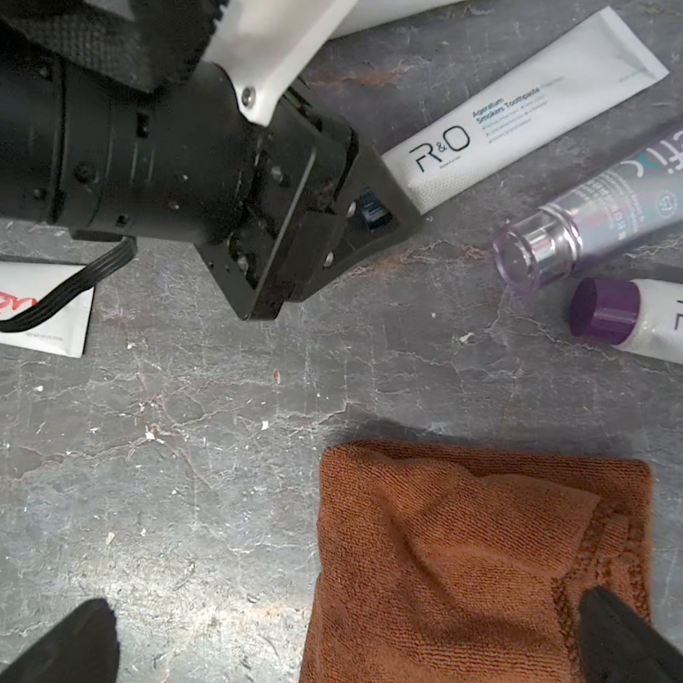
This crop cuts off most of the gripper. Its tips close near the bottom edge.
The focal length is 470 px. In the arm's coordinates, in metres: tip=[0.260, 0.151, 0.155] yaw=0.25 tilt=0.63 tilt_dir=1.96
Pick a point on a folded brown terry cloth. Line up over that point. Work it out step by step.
Folded brown terry cloth: at (466, 581)
Where the gripper would land: (371, 547)
Gap right in the picture ≈ 0.041 m
Gap up in the picture ≈ -0.016 m
Picture right, in the arm's axes = (cos(yaw), sin(yaw)) = (cos(0.25), sin(0.25)) = (0.969, 0.247)
Picture up, in the arm's axes = (-sin(yaw), cos(yaw)) = (-0.247, 0.969)
Move = gap right · picture right + gap up · picture up = 0.041 · (0.969, 0.247) + (-0.016) · (-0.247, 0.969) = (0.044, -0.005) m
New position = tip + move = (0.260, 0.151) + (0.044, -0.005) = (0.304, 0.146) m
Length of the move = √(0.044² + (-0.005)²) = 0.044 m
Lined up to begin with (within 0.02 m)? 0.044 ≥ 0.02, so no
